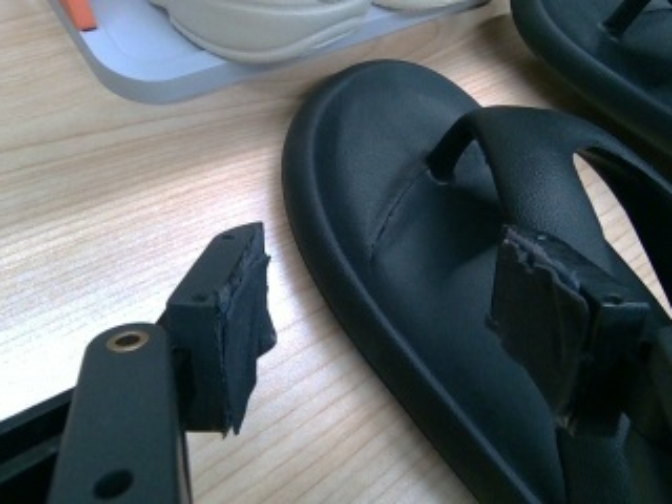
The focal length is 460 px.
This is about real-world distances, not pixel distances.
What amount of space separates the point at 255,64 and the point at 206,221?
67 mm

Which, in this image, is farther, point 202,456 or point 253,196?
point 253,196

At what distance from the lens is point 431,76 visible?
19.7cm

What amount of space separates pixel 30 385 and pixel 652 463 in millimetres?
146

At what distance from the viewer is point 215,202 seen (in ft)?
0.548

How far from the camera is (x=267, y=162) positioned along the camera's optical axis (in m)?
0.180

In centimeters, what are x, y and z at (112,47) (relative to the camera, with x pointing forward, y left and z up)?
(16.8, 8.3, 7.6)

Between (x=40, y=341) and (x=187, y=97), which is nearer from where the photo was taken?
(x=40, y=341)

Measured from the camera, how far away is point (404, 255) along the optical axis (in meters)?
0.163

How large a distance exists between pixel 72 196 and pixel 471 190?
146 mm

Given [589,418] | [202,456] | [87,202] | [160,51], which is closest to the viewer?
[589,418]

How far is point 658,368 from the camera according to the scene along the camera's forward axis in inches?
2.54

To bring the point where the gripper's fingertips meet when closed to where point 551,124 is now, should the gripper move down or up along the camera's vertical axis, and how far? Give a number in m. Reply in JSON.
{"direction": "up", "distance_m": 0.044}

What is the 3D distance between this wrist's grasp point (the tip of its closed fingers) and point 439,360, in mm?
48

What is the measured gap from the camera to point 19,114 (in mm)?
159

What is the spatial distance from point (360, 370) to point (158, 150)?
0.109 m

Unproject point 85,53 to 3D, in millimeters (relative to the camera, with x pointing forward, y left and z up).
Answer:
(172, 95, 75)

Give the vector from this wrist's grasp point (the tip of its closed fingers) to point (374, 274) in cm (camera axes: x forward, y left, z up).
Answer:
(4.1, -0.3, -0.5)

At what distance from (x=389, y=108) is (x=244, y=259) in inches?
4.75

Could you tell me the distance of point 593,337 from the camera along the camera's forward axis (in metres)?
0.072

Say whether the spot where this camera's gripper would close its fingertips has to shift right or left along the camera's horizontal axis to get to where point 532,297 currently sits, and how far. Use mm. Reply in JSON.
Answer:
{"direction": "right", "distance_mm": 29}

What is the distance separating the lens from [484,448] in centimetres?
13.2

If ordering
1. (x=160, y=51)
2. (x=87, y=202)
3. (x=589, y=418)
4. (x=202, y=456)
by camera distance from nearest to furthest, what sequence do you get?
(x=589, y=418)
(x=202, y=456)
(x=87, y=202)
(x=160, y=51)

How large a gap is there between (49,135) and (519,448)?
0.606 feet

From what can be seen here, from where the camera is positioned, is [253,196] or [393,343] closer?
[393,343]

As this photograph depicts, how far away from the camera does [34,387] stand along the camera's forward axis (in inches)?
5.02

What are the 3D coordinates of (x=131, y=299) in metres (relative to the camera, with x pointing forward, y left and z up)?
(0.145, 0.065, -0.015)
